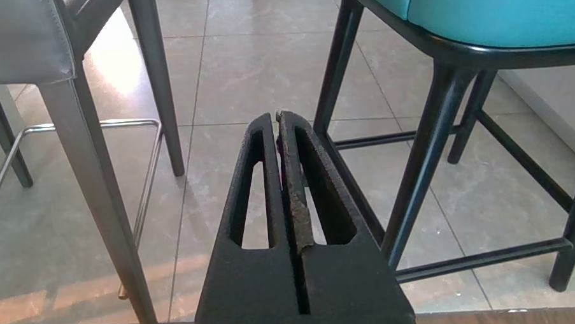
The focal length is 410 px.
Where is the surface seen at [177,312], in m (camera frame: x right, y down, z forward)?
(-0.213, 0.289, 0.785)

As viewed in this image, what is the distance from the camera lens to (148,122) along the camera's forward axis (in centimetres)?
117.4

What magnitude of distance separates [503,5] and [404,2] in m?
0.11

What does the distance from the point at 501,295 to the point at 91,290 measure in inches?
31.83

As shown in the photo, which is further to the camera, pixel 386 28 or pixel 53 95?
pixel 386 28

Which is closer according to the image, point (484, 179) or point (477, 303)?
point (477, 303)

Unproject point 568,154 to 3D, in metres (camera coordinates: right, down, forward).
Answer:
(0.748, -0.024, 1.168)

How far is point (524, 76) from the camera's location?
4.069ft

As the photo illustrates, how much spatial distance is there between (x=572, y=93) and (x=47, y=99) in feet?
3.86

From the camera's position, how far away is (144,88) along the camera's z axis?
4.423 ft

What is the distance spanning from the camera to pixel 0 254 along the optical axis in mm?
845

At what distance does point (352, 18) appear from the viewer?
0.70 meters

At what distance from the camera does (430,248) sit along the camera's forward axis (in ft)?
3.03

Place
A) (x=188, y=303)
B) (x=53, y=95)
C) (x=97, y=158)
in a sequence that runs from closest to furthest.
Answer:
(x=53, y=95)
(x=97, y=158)
(x=188, y=303)

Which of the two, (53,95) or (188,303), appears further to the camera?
(188,303)

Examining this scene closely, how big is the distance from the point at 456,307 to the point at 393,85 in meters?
0.80

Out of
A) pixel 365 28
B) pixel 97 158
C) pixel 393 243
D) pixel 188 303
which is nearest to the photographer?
pixel 97 158

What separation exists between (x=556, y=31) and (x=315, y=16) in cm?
147.5

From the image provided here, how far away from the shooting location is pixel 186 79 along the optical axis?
4.594 feet

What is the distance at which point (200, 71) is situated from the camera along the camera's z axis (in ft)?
4.72

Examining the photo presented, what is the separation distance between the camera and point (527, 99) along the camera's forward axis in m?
1.30

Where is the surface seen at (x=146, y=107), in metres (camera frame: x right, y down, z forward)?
(-0.456, -0.175, 1.270)

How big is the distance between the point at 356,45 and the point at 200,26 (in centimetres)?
66.2
